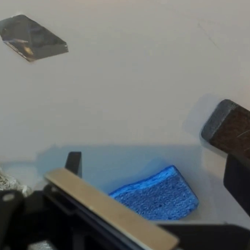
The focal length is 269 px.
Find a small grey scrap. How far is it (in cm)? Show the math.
Position in the image: (31, 38)
Edge pixels: (2, 20), (53, 55)
Size in pixels = sqrt((53 - 2)**2 + (55 - 20)**2) = 62 px
Real size ~ 6.3 cm
Depth = focal length * real size / size in pixels = 269 * 6.3 / 62 = 27.3 cm
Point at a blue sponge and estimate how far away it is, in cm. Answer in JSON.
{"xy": [161, 196], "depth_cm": 32.4}
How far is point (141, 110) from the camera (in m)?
0.308
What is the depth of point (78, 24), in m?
0.280
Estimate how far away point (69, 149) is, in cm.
32.4
